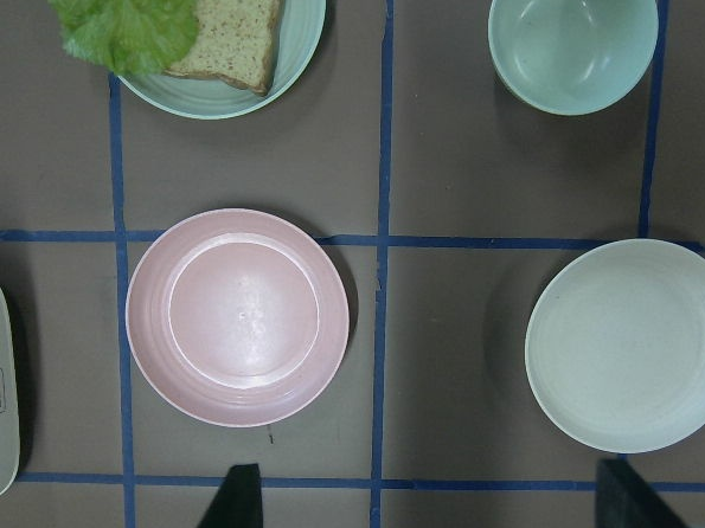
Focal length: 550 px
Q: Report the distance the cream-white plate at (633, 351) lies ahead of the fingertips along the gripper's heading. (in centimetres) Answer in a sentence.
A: The along-axis distance from the fingertips to the cream-white plate at (633, 351) works out to 36 cm.
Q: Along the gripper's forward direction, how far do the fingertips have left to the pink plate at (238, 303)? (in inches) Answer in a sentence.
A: Counting only the direction the gripper points, the pink plate at (238, 303) is ahead of the jaw tips by 14 in.
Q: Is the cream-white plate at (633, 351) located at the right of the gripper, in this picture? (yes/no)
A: Yes.
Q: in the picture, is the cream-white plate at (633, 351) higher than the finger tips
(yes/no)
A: Yes.
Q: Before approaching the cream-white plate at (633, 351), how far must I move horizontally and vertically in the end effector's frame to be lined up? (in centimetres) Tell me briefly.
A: Shift 22 cm to the right and 5 cm down.
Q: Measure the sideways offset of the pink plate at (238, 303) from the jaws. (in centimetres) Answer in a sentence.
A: Seen from the wrist camera, the pink plate at (238, 303) is offset from the fingertips by 15 cm to the left.
